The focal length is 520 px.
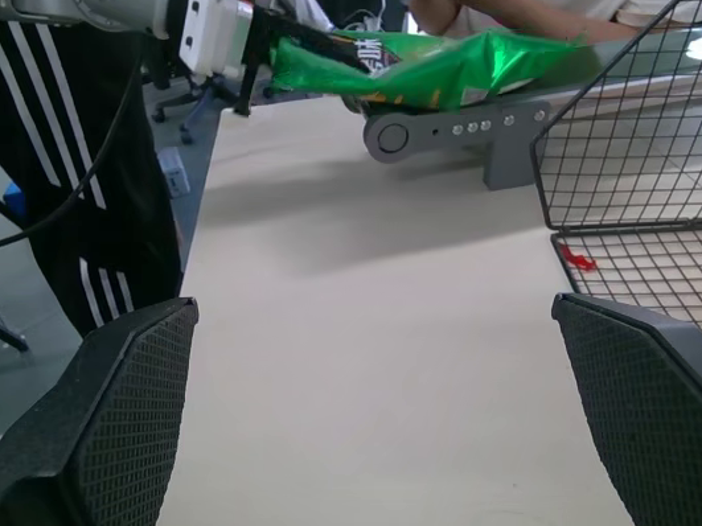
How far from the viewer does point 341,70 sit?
0.327 m

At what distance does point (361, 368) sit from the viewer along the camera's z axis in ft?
0.910

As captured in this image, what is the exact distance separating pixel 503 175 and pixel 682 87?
0.147 m

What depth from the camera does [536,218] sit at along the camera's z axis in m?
0.378

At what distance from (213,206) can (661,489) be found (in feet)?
1.306

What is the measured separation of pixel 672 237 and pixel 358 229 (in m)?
0.209

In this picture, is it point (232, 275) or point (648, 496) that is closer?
point (648, 496)

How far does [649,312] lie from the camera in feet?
0.260

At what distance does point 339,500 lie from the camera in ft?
0.718

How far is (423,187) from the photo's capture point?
421 millimetres

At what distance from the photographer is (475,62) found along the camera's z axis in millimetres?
344

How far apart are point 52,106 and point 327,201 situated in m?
0.440

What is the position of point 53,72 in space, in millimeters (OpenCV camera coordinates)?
(-353, -227, 606)

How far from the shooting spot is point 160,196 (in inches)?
31.71

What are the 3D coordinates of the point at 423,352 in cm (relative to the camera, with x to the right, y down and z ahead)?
(4.0, 4.9, 28.3)

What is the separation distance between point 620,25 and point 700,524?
2.909 feet

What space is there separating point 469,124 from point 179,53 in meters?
0.206

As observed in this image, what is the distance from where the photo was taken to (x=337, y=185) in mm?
432

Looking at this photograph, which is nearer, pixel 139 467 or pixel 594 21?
pixel 139 467

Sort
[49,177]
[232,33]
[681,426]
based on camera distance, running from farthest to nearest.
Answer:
[49,177]
[232,33]
[681,426]

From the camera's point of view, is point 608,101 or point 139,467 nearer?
point 139,467

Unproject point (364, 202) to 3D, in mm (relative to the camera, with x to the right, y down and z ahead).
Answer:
(11, -47, 409)

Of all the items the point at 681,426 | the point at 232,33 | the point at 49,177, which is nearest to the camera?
the point at 681,426
